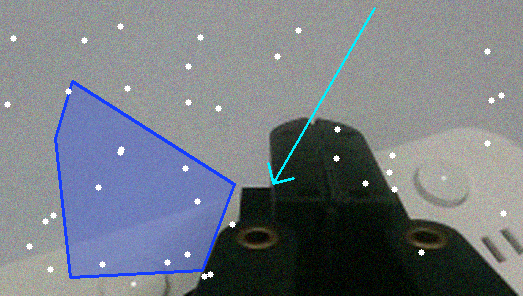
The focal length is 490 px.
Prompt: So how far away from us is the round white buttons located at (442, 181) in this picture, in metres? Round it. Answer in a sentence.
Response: The round white buttons located at (442, 181) sit about 0.13 m away.

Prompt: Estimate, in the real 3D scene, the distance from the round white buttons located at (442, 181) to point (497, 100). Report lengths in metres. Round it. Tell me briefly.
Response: Close to 0.10 m.

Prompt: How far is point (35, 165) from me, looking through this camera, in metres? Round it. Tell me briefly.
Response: Estimated at 0.18 m.

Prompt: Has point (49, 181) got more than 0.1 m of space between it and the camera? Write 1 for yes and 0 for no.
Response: 1

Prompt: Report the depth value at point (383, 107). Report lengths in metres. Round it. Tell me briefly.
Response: Depth: 0.20 m.

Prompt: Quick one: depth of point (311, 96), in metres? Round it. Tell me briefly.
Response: Maybe 0.21 m.

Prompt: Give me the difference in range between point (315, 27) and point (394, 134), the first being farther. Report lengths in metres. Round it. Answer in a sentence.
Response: Point (315, 27) sits 0.05 m further back.

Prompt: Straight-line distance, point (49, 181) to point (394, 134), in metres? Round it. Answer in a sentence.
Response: They're about 0.13 m apart.

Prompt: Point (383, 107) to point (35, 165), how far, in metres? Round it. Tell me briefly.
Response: About 0.14 m, straight-line.

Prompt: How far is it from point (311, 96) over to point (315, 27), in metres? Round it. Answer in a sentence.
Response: I get 0.05 m.

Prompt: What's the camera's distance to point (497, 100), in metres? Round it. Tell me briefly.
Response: Maybe 0.21 m.

